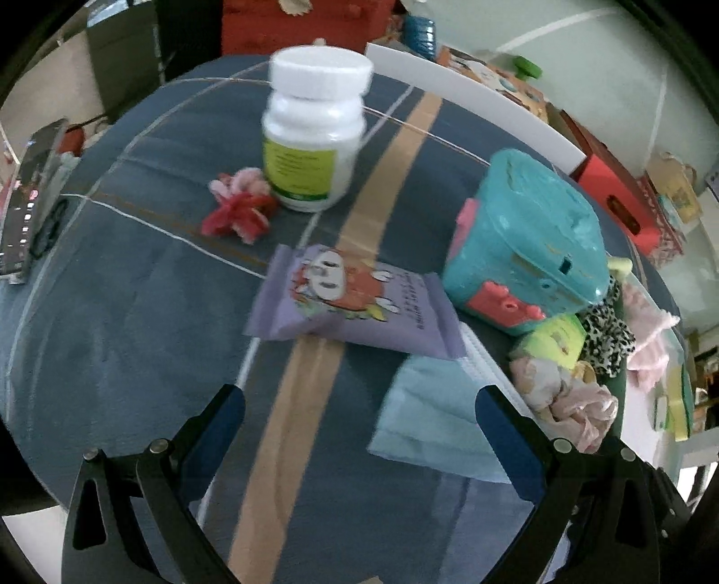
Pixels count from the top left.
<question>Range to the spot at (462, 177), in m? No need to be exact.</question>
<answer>~0.22 m</answer>
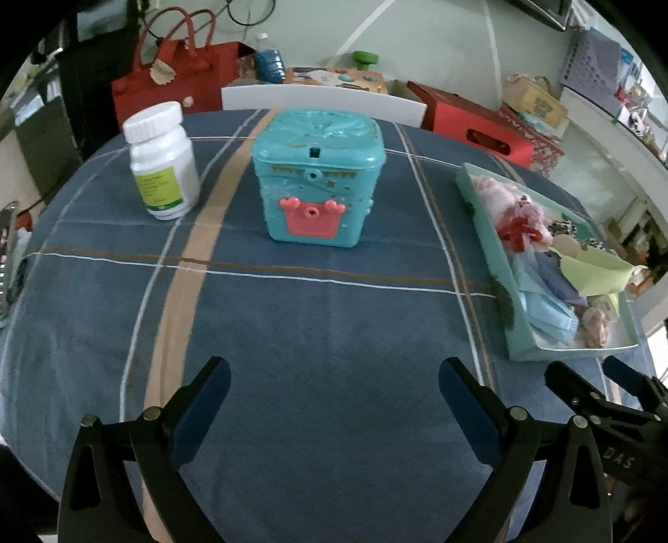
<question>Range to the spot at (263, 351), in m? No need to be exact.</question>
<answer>~0.14 m</answer>
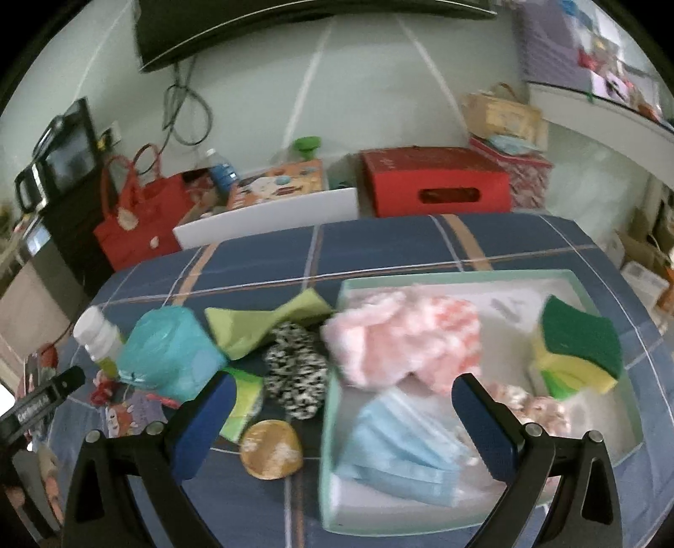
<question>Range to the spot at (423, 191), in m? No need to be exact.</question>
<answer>~0.49 m</answer>
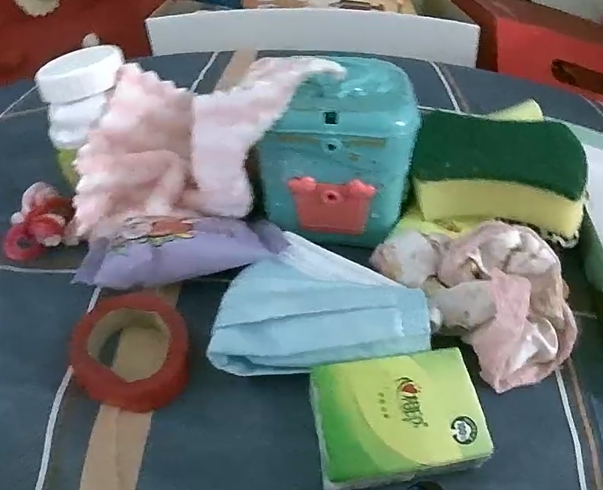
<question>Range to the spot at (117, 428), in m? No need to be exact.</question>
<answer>~0.17 m</answer>
